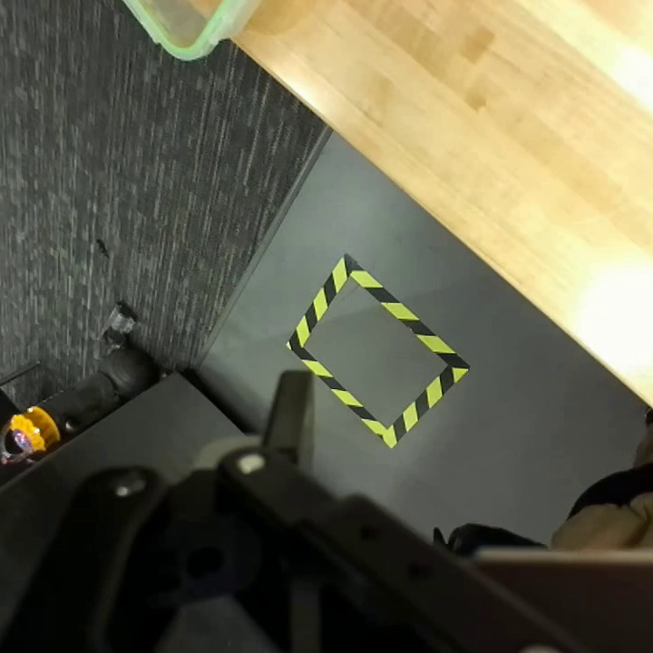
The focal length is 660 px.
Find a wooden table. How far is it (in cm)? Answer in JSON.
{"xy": [521, 136], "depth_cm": 51.8}
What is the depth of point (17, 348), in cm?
340.2
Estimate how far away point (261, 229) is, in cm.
211.1
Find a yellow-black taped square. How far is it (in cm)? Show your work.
Position in the image: (416, 323)
Opposite edges: (313, 299), (432, 408)
Size in the image = sqrt((432 - 313)**2 + (408 - 299)**2) = 161 px
Real size ~ 50.8 cm
Distance from the camera = focal length * real size / size in the image = 660 * 50.8 / 161 = 208.2 cm
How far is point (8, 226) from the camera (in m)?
2.923
